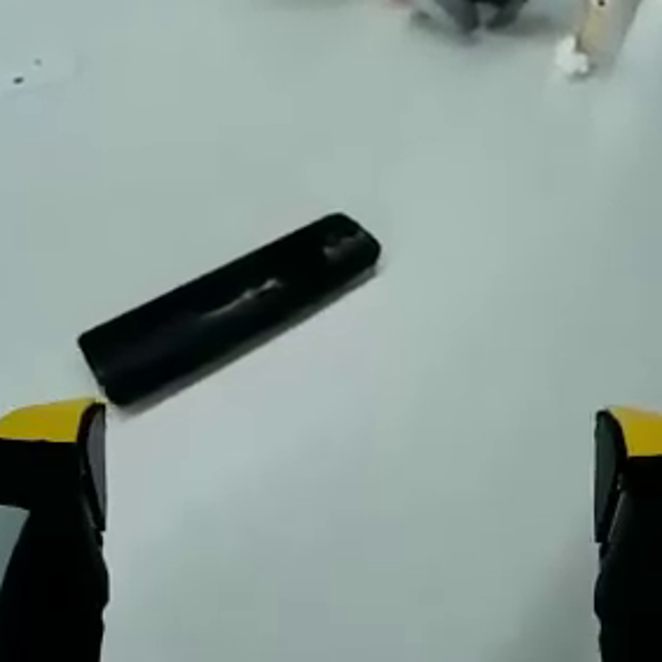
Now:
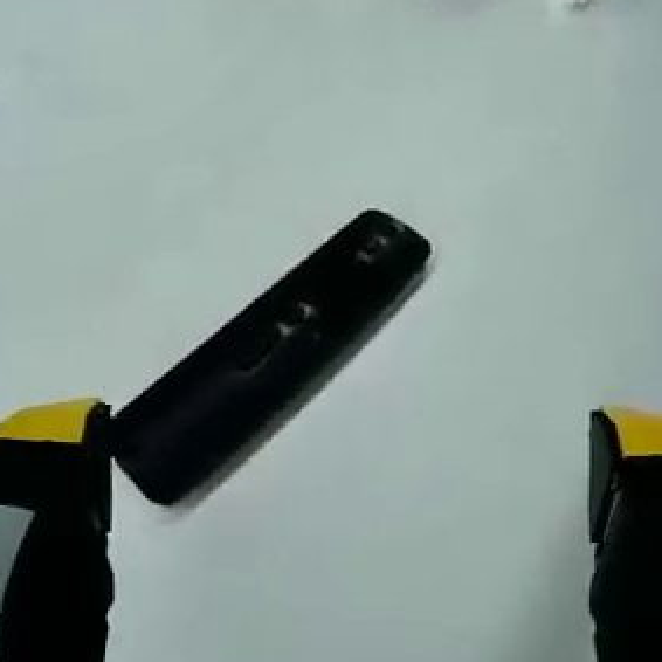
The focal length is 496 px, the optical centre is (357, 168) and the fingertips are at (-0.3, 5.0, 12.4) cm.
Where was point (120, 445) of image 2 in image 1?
[90, 353]
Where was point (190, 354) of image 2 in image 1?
[166, 293]
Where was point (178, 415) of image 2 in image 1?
[144, 338]
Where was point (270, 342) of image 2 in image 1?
[232, 298]
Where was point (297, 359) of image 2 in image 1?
[251, 315]
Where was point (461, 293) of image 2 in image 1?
[404, 294]
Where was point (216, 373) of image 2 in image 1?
[181, 311]
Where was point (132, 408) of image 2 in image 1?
[105, 327]
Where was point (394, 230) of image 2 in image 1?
[354, 232]
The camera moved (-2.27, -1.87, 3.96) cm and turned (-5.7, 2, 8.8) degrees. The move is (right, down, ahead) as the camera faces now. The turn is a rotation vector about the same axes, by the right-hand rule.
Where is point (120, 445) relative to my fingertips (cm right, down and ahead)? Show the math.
Same point in image 1: (90, 353)
Lens distortion: too large to triangulate
Depth by eye ≈ 13.2 cm
Right of the camera ≈ -7.9 cm
Down from the camera ≈ 9.2 cm
From the fingertips = (right, down, depth) - fingertips = (-7.9, 9.2, 13.2) - (-0.3, 5.0, 12.4) = (-7.6, 4.2, 0.8) cm
Between the fingers? no
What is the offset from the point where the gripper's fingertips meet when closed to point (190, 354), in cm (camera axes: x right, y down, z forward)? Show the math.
Same point in image 1: (166, 293)
Lens distortion: large, but it has little effect on this depth
With the camera's turn undone = (166, 293) rotated by (5.7, -2, -8.8) degrees = (168, 272)
Shift in y = 272 - 354 = -82 px
Pixels from centre = 272 - 168 = 104 px
Depth = (focal length · move down - pixels from centre · move ahead) / shift = (496 · (-1.87) - 104 · 3.96) / (-82) = (-927.52 - 411.84) / (-82) = -1339.36 / (-82) = 16.3 cm
Right of the camera ≈ -6.0 cm
Down from the camera ≈ 6.7 cm
From the fingertips = (right, down, depth) - fingertips = (-6.0, 6.7, 16.3) - (-0.3, 5.0, 12.4) = (-5.7, 1.7, 3.9) cm
Between the fingers? no
